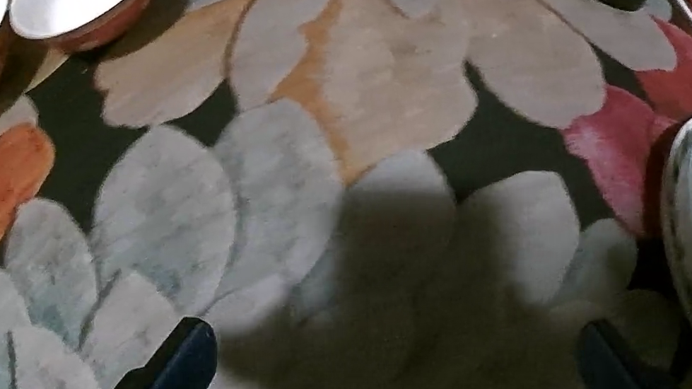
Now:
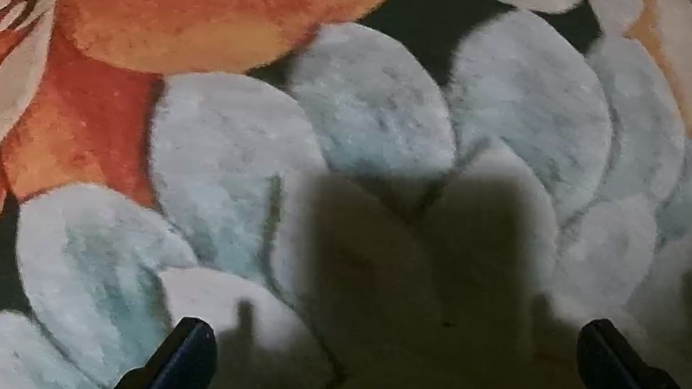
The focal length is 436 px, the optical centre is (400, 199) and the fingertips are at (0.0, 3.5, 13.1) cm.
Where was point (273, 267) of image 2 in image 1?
out of view
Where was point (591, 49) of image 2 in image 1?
[222, 136]
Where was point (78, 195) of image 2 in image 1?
out of view
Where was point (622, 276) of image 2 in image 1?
[253, 366]
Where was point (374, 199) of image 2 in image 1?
[56, 336]
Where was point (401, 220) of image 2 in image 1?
[72, 349]
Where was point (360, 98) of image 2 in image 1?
[39, 263]
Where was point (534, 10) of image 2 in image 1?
[165, 121]
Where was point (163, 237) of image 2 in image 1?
out of view
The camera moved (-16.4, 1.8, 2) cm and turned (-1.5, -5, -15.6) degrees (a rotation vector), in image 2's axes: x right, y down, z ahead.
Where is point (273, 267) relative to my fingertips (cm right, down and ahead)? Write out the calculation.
In image 1: out of view, so can't triangulate
Estimated depth ≈ 14.6 cm
Right of the camera ≈ -4.4 cm
Down from the camera ≈ 2.4 cm
Offset = (right, down, depth) - fingertips = (-4.4, 2.4, 14.6) - (0.0, 3.5, 13.1) = (-4.4, -1.1, 1.5) cm
Would the fingertips close on that exact spot? no
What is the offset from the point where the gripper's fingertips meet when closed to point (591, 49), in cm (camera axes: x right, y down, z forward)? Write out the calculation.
In image 1: (222, 136)
Lens distortion: too large to triangulate
Estimated depth ≈ 20.4 cm
Right of the camera ≈ 10.1 cm
Down from the camera ≈ -7.9 cm
Offset = (right, down, depth) - fingertips = (10.1, -7.9, 20.4) - (0.0, 3.5, 13.1) = (10.1, -11.4, 7.3) cm
Would the fingertips close on that exact spot? no
